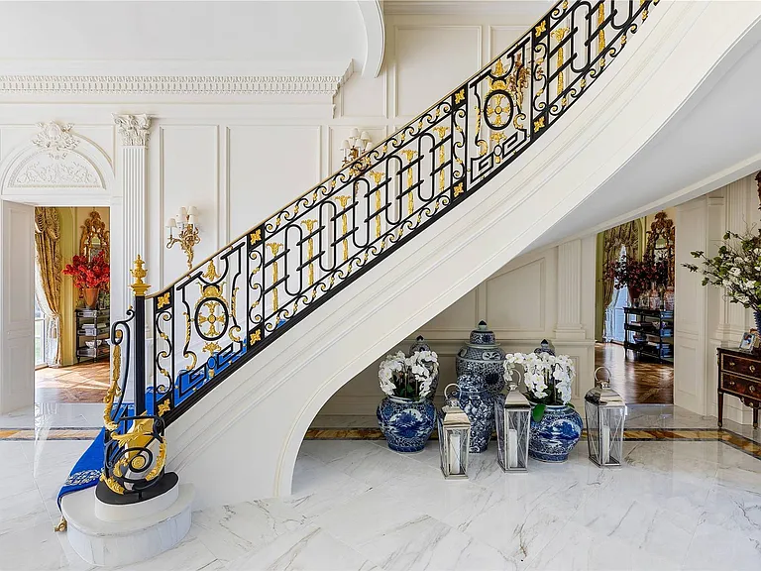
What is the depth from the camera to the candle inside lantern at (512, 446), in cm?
349.6
